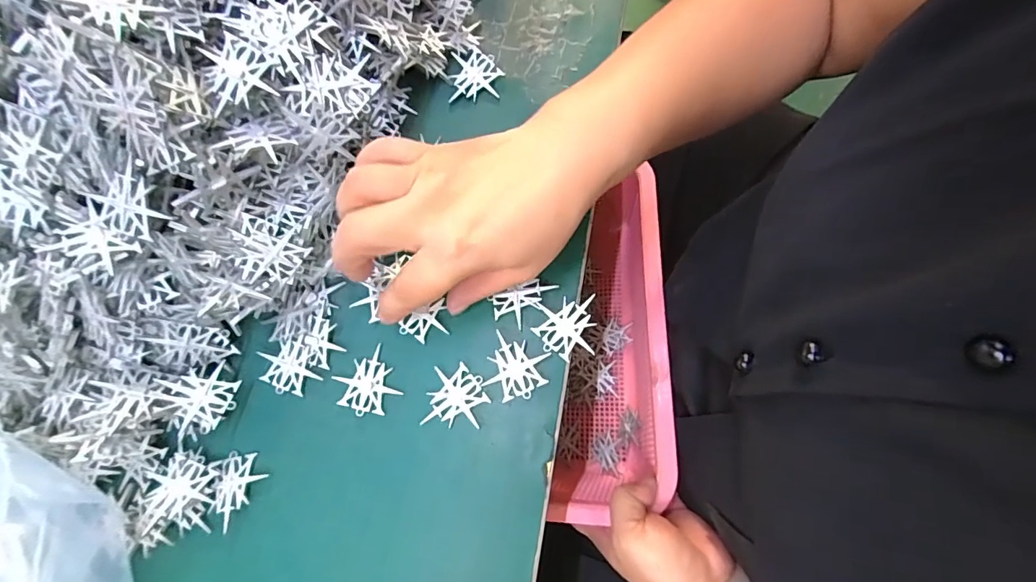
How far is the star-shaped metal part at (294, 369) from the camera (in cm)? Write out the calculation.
Edges: (258, 378), (322, 378)
Physical size ≈ 3.8 cm
Size in pixels = 322 - 258 = 64 px
Focal length ≈ 460 px
Depth = focal length * physical size / size in pixels = 460 * 3.8 / 64 = 27.3 cm
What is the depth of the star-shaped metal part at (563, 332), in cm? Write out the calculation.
Edges: (564, 299), (564, 361)
Physical size ≈ 3.5 cm
Size in pixels = 361 - 299 = 62 px
Depth = focal length * physical size / size in pixels = 460 * 3.5 / 62 = 26.0 cm
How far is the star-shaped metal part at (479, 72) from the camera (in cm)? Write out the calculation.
Edges: (449, 76), (504, 75)
Physical size ≈ 3.7 cm
Size in pixels = sqrt((504 - 449)^2 + (76 - 75)^2) = 55 px
Depth = focal length * physical size / size in pixels = 460 * 3.7 / 55 = 30.9 cm
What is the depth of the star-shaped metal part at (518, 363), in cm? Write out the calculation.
Edges: (524, 340), (505, 402)
Physical size ≈ 3.7 cm
Size in pixels = sqrt((524 - 505)^2 + (402 - 340)^2) = 65 px
Depth = focal length * physical size / size in pixels = 460 * 3.7 / 65 = 26.2 cm
